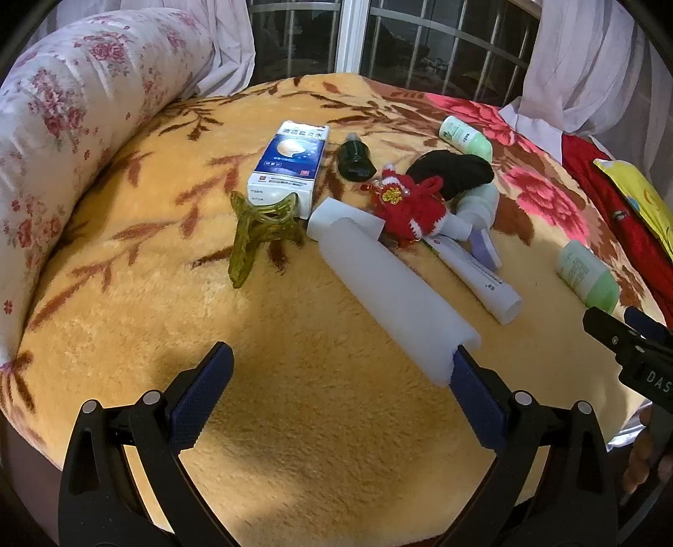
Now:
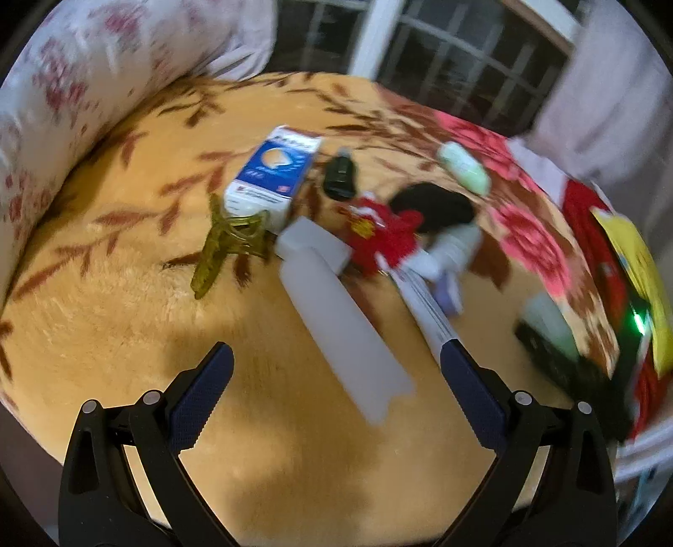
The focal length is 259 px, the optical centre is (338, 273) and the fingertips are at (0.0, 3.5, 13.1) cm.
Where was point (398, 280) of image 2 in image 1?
[434, 244]
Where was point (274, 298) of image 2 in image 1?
[317, 275]
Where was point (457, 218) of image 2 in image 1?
[477, 178]
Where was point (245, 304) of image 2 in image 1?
[288, 285]
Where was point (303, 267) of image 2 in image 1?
[344, 239]
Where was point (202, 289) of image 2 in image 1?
[240, 278]
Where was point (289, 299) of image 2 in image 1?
[334, 274]
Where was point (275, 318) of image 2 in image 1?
[322, 294]
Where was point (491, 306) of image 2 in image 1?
[526, 258]
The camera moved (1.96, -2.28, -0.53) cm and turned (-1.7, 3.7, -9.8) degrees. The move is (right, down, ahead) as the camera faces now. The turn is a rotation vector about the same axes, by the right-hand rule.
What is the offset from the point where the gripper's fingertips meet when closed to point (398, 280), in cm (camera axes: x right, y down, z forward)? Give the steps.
Match in image 1: (434, 244)
Lens distortion: small
With the camera's turn undone = (434, 244) rotated by (1.7, -3.7, 9.8) degrees = (420, 252)
Parallax in y = 252 - 280 = -28 px
Pixels from centre = 252 - 273 = -21 px
Depth = (focal length * move down - pixels from centre * move ahead) / parallax = (259 * (-2.28) - (-21) * (-0.53)) / (-28) = (-590.52 - 11.13) / (-28) = -601.65 / (-28) = 21.5 cm
Right of the camera = (x - centre x) * depth / focal length = (398 - 338) * 21.5 / 259 = 5.0 cm
Down from the camera = (y - centre y) * depth / focal length = (280 - 273) * 21.5 / 259 = 0.6 cm
Offset = (right, down, depth) - fingertips = (5.0, 0.6, 21.5) - (0.0, 3.5, 13.1) = (5.0, -2.9, 8.4) cm
Between the fingers? no
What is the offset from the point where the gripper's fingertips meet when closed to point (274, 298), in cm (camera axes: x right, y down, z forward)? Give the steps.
Match in image 1: (317, 275)
Lens distortion: small
With the camera's turn undone = (317, 275) rotated by (1.7, -3.7, 9.8) degrees = (301, 262)
Parallax in y = 262 - 298 = -36 px
Pixels from centre = 262 - 273 = -11 px
Depth = (focal length * move down - pixels from centre * move ahead) / parallax = (259 * (-2.28) - (-11) * (-0.53)) / (-36) = (-590.52 - 5.83) / (-36) = -596.35 / (-36) = 16.6 cm
Right of the camera = (x - centre x) * depth / focal length = (274 - 338) * 16.6 / 259 = -4.1 cm
Down from the camera = (y - centre y) * depth / focal length = (298 - 273) * 16.6 / 259 = 1.6 cm
Offset = (right, down, depth) - fingertips = (-4.1, 1.6, 16.6) - (0.0, 3.5, 13.1) = (-4.1, -1.9, 3.5) cm
Between the fingers? no
